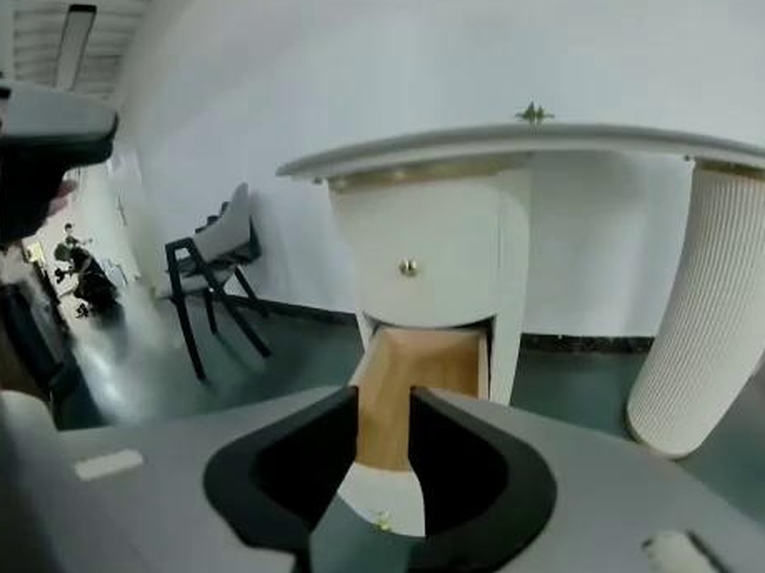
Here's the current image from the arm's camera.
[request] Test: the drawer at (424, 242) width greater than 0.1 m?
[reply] yes
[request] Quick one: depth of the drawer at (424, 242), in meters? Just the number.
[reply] 0.341
